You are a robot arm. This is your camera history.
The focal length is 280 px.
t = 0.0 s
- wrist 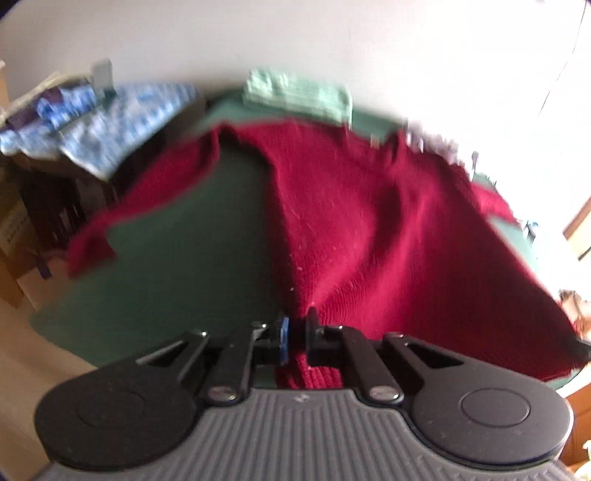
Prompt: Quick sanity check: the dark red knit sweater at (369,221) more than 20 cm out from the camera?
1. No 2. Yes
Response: 2.

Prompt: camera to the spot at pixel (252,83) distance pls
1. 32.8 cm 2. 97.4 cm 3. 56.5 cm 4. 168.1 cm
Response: 3.

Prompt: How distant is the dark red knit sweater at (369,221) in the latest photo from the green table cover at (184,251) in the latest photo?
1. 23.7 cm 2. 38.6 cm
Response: 1.

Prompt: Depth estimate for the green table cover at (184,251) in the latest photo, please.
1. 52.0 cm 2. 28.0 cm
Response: 2.

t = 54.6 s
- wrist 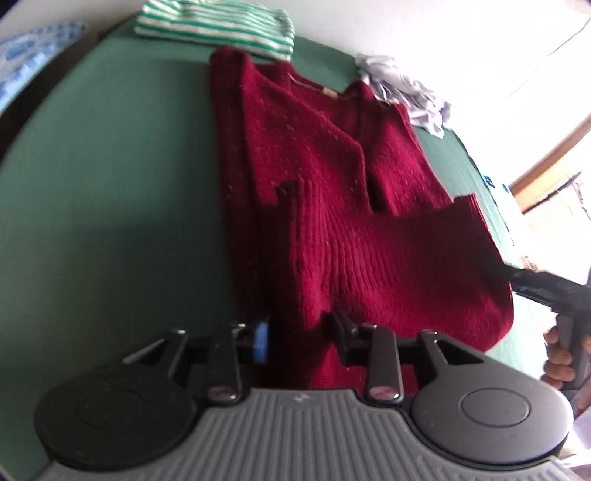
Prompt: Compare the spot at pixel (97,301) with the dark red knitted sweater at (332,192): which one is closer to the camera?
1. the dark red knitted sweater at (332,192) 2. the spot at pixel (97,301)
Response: 2.

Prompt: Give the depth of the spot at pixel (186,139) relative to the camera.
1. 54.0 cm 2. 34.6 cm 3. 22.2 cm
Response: 3.

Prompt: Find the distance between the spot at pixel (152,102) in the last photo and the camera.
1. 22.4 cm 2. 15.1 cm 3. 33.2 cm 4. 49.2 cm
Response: 1.

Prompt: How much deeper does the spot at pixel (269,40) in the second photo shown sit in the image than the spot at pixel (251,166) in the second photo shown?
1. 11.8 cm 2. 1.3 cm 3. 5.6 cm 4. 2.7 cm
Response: 1.

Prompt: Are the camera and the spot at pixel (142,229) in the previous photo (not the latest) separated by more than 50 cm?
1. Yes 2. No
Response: 2.

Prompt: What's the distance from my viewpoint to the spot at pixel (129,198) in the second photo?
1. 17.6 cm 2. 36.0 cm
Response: 1.

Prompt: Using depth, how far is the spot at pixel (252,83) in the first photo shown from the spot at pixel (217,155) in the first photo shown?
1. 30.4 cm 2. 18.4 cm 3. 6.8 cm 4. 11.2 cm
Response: 1.

